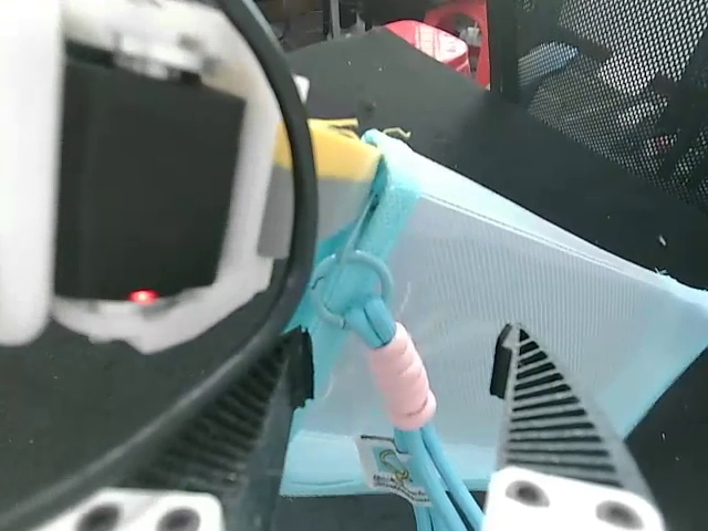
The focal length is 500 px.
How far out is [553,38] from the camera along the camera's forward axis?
1.514ft

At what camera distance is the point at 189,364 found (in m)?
0.316

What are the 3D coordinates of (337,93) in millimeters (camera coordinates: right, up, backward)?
(-10, 166, -506)

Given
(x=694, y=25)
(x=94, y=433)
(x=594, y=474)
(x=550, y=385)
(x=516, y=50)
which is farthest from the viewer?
(x=516, y=50)

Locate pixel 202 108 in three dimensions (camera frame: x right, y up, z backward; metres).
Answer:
(-0.023, 0.023, -0.079)

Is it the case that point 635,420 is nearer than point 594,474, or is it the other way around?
point 594,474

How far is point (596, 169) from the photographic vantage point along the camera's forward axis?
431mm

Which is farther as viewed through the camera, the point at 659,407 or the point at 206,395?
the point at 659,407

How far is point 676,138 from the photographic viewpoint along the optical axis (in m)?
0.433

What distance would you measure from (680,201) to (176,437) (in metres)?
0.443

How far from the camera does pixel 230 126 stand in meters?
0.082

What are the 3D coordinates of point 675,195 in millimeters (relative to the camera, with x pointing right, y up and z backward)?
(267, 52, -412)

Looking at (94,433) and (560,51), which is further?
(560,51)

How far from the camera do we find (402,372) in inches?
5.45

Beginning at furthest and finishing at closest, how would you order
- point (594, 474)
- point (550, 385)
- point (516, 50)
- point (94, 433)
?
point (516, 50)
point (94, 433)
point (550, 385)
point (594, 474)

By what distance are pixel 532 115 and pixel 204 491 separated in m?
0.483

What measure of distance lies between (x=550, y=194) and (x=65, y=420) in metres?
0.380

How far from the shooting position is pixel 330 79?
52.3 cm

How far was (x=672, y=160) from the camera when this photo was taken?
1.438 ft

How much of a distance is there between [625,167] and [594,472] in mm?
424

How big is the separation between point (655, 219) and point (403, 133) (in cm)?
21.8

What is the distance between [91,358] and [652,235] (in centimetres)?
40.6

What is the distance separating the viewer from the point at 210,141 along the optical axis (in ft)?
0.265
